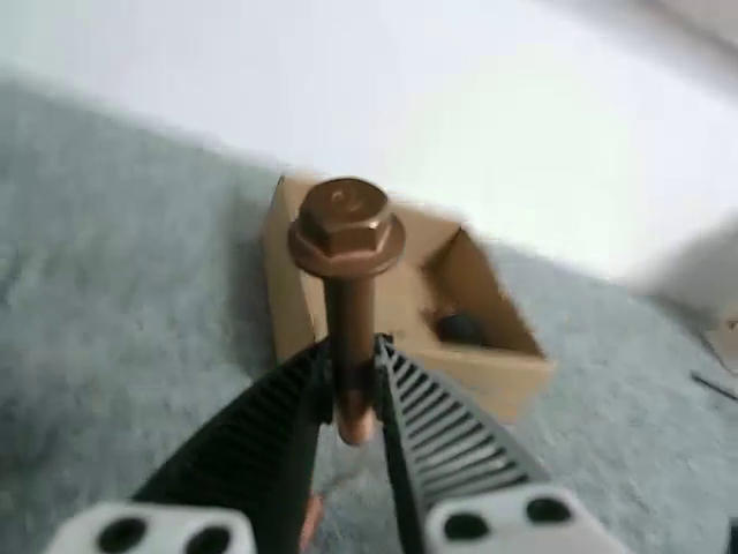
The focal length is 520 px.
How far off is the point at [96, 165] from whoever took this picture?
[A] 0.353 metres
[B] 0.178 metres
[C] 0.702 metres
A

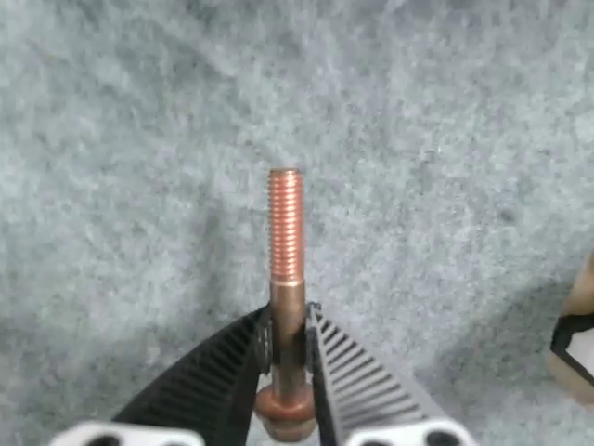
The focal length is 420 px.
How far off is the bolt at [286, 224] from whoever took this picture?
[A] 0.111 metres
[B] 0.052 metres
A

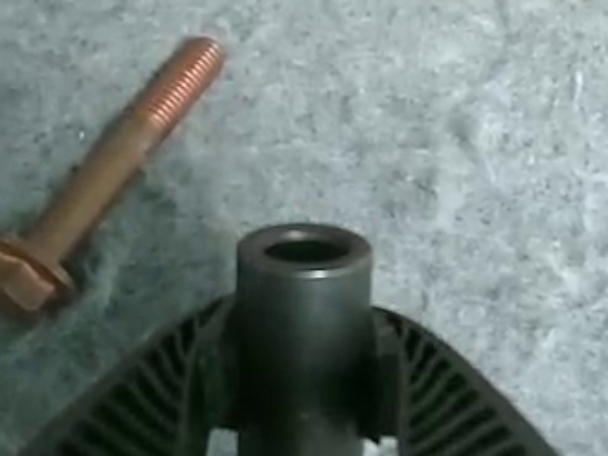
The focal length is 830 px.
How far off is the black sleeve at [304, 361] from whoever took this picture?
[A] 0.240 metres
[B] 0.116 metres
B

